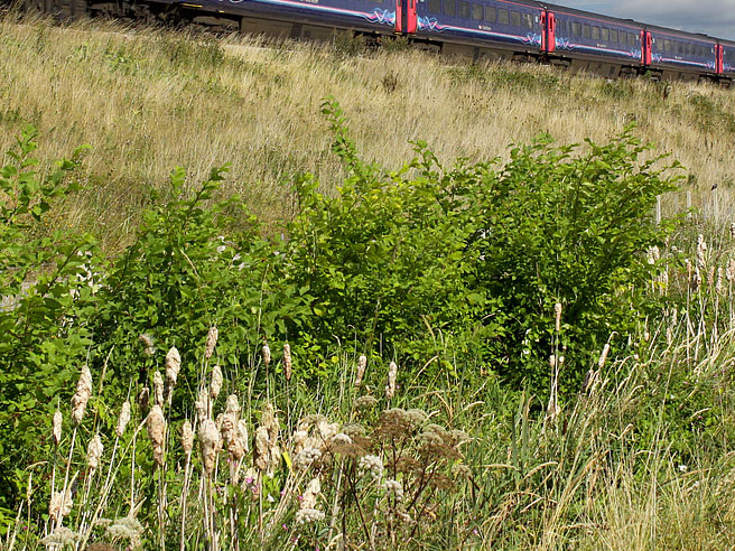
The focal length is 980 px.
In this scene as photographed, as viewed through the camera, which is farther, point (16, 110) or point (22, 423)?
point (16, 110)

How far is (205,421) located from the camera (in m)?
2.34

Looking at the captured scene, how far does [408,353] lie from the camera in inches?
191

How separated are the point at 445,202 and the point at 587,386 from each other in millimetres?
1716

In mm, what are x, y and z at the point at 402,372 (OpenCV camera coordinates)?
(173, 471, 4858)

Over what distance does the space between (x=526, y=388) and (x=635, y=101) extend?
20.1 metres

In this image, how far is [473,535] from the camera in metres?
3.70

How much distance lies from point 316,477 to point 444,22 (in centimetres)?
2765

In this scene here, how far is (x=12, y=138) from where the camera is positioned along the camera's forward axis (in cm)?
948

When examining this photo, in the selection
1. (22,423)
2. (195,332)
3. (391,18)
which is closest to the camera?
(22,423)

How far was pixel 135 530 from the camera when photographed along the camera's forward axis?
2.37 metres

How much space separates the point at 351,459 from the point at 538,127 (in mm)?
14215

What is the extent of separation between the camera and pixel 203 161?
988cm

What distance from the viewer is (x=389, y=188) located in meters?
5.43

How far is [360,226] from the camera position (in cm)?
509

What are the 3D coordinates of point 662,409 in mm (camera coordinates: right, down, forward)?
(1501, 675, 5060)

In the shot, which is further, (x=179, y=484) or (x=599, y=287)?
(x=599, y=287)

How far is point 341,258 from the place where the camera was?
5.06 m

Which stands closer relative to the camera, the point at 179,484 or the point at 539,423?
the point at 179,484

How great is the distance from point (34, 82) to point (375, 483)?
944 cm

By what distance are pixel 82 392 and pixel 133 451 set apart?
2.44 feet

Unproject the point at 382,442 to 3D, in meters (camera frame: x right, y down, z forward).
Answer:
(0.05, 0.55, 3.29)

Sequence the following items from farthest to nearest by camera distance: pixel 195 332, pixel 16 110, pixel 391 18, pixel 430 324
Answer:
pixel 391 18 → pixel 16 110 → pixel 430 324 → pixel 195 332
